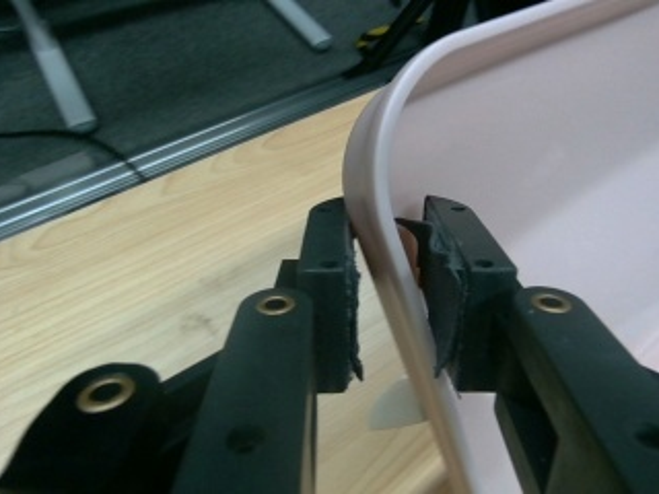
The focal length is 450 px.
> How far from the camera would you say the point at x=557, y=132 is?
The camera sees the point at x=557, y=132 at a depth of 162 mm.
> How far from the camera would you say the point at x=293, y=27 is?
The camera sees the point at x=293, y=27 at a depth of 1577 mm.
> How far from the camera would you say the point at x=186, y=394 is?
The camera sees the point at x=186, y=394 at a depth of 70 mm.
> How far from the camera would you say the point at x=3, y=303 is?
The camera sees the point at x=3, y=303 at a depth of 296 mm.
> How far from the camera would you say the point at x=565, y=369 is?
The camera sees the point at x=565, y=369 at a depth of 60 mm.
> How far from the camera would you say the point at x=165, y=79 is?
The camera sees the point at x=165, y=79 at a depth of 1404 mm.
